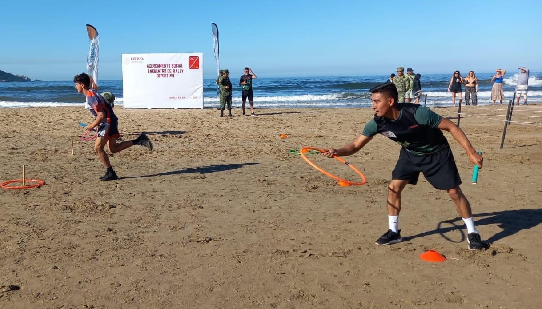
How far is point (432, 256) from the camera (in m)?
4.80
